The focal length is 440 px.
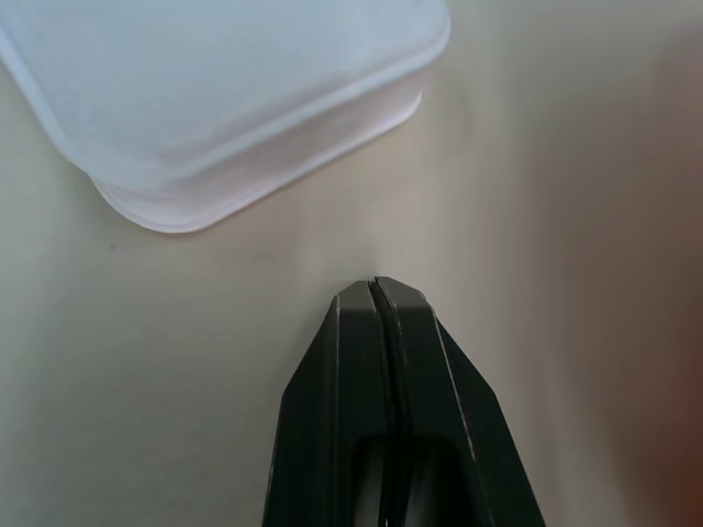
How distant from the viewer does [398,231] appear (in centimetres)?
10.7

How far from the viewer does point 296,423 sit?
2.32 inches

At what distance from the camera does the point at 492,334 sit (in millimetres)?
101

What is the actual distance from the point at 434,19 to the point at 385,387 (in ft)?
0.27

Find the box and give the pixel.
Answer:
(221,99)

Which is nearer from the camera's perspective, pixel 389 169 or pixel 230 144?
pixel 230 144

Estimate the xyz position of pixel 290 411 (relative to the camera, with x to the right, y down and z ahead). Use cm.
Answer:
(-0.8, 2.1, 6.1)

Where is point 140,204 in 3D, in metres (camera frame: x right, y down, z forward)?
(-0.042, -0.012, 0.087)

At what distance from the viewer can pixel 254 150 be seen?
8.5cm

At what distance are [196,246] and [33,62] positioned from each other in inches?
1.80

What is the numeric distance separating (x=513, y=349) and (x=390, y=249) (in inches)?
1.45

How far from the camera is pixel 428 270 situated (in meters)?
0.11

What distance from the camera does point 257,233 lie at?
0.10 m

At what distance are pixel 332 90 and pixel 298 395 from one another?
5.9 cm

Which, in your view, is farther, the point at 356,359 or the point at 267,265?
the point at 267,265

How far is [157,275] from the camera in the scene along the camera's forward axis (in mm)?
96

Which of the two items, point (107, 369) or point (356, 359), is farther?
point (107, 369)

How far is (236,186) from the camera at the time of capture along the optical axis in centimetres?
9.2
